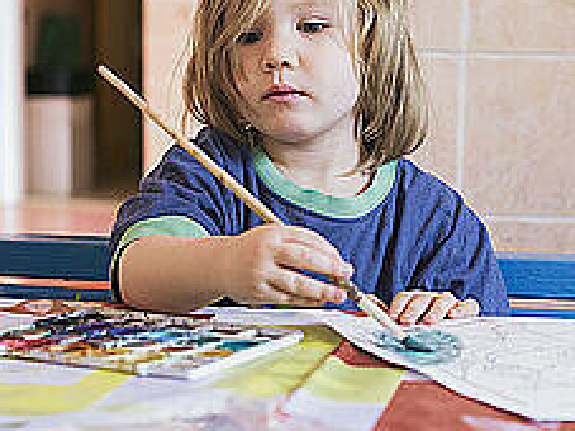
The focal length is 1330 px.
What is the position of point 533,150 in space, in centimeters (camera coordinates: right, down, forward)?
(33, -9, 179)

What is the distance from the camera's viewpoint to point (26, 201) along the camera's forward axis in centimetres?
548

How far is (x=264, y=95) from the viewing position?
1.34 meters

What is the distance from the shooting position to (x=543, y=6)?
177 centimetres

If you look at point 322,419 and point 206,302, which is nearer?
point 322,419

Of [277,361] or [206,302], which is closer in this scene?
[277,361]

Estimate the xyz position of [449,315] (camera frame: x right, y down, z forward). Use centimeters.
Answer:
(13, 8, 107)

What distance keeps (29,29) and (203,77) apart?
490 cm

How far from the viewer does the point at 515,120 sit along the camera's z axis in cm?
179

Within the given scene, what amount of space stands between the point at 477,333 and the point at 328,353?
13 cm

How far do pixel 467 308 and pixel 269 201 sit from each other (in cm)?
39

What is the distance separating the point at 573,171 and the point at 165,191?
0.71 meters

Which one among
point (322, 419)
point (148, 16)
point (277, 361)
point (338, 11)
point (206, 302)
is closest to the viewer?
point (322, 419)

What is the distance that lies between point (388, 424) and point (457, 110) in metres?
1.16

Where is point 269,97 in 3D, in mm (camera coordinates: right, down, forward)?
(-17, -118, 1338)

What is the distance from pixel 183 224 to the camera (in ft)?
3.90

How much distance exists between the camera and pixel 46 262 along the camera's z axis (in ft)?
4.93

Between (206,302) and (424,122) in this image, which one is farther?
(424,122)

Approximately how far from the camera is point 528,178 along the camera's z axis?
5.91 ft

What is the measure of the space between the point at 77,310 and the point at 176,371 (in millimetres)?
252

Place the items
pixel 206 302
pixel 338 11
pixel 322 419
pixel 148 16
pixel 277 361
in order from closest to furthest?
pixel 322 419, pixel 277 361, pixel 206 302, pixel 338 11, pixel 148 16

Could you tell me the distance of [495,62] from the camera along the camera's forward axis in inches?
70.6

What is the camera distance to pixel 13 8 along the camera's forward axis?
5372mm
